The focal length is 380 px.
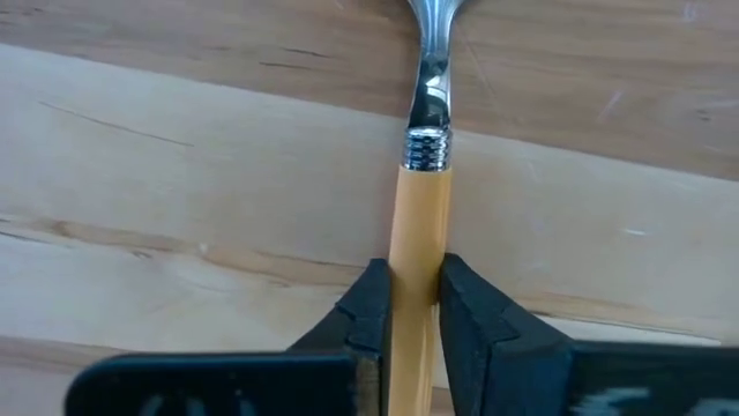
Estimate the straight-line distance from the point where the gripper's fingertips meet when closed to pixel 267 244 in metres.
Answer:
0.04

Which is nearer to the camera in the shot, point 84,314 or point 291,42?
point 291,42

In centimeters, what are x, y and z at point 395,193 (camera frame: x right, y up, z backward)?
(0.5, 0.4, -10.5)

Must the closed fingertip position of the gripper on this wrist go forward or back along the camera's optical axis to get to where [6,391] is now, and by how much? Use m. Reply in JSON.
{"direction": "forward", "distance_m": 0.019}

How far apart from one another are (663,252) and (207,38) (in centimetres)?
14.3

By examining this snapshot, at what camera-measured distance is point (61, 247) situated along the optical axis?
0.354ft

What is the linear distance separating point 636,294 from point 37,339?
19.6 cm

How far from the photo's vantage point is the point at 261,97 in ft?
0.31

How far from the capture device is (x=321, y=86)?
0.306ft

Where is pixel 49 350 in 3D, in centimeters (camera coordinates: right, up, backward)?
(-10.8, -4.6, -12.2)

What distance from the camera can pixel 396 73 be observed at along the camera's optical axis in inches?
3.65

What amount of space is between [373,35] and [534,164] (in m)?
0.06

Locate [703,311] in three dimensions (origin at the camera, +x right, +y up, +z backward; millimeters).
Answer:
(111, -35, -126)

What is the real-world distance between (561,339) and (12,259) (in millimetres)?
145

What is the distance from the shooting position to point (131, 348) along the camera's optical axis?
12.3 cm

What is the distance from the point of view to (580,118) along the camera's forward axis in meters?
0.10

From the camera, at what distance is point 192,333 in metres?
0.12

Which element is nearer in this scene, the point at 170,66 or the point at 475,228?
the point at 170,66

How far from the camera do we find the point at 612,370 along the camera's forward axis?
0.117 feet

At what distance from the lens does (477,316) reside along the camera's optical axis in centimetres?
7.0

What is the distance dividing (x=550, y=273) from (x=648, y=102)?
5.5cm

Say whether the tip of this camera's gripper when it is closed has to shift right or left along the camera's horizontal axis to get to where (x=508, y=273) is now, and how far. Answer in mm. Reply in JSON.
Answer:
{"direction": "right", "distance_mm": 31}

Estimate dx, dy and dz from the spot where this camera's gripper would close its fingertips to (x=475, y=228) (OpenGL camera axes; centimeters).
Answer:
(1.8, 1.3, -0.1)

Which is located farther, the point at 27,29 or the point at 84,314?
the point at 84,314

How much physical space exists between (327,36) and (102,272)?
95 mm
